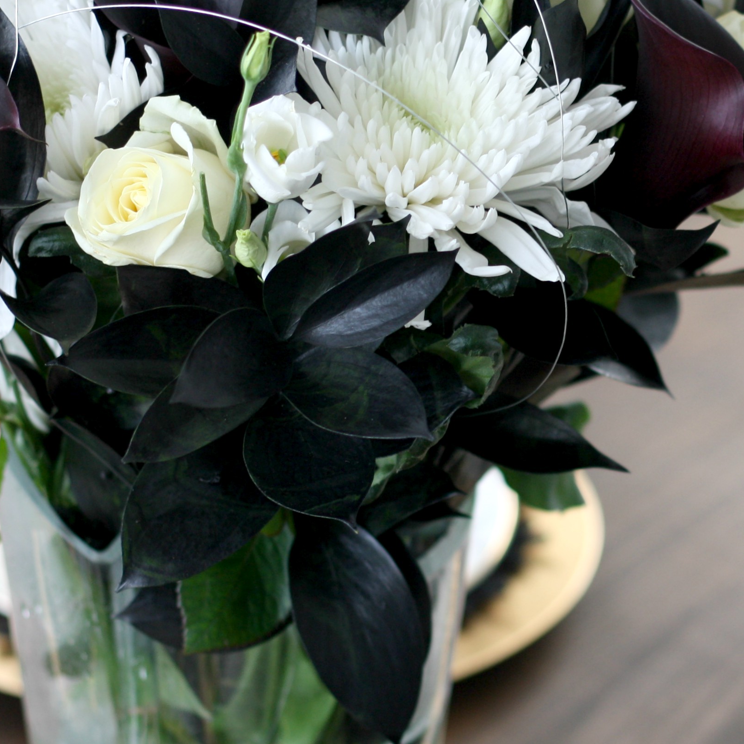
Looking at this photo, what's the depth of the black leaf @ (x=359, y=624)? A rough figure will do. -> 65 centimetres
Distance of the surface at (x=163, y=202) relative to the black leaf @ (x=359, y=624)? A rough figure will do. -> 13 centimetres
Between the surface at (x=459, y=45) and the surface at (x=343, y=313), how far is it? A rough figure will do. -> 7 centimetres
the camera and the surface at (x=163, y=202) less than 20 centimetres apart? True or false? -> false
So is the surface at (x=507, y=165) further from the camera than 40 centimetres, would you say? True or false? -> true
Camera distance of the surface at (x=459, y=45)? A rough figure will do. -> 60 centimetres
